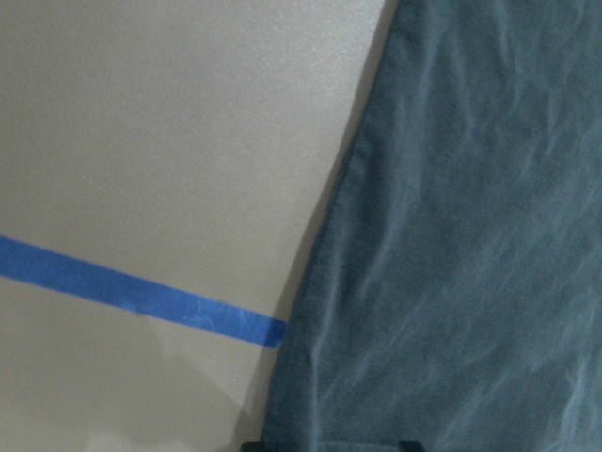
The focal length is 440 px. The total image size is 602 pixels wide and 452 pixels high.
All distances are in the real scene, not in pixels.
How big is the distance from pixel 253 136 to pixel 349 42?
47mm

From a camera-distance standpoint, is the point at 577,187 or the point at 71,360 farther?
the point at 577,187

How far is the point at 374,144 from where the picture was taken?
15.4 cm

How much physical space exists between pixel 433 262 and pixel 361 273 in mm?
34

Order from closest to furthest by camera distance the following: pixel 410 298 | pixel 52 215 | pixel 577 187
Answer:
1. pixel 52 215
2. pixel 410 298
3. pixel 577 187

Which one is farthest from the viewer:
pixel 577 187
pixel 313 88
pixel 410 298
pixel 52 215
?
pixel 577 187

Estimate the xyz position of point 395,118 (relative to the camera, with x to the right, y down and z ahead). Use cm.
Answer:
(3.4, -3.9, 15.6)

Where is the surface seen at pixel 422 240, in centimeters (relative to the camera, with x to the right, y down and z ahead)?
(4.7, 0.5, 17.0)

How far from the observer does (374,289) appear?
0.535ft

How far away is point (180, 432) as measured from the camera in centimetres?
14.0

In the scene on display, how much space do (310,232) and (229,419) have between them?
6.9cm

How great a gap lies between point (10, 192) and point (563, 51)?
0.215m

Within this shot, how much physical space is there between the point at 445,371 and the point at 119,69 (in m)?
0.166

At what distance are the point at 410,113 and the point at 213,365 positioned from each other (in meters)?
0.111

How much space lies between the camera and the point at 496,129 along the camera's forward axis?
0.586 ft

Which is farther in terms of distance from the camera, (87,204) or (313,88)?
(313,88)

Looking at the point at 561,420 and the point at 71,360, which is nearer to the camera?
the point at 71,360

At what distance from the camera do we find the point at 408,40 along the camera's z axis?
0.507 ft

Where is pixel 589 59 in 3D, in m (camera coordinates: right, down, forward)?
(0.131, -0.077, 0.197)

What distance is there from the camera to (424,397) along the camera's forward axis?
183 mm

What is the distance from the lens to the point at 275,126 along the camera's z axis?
140mm

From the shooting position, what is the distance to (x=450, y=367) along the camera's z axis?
7.36 inches

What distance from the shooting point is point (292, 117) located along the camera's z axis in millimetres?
142
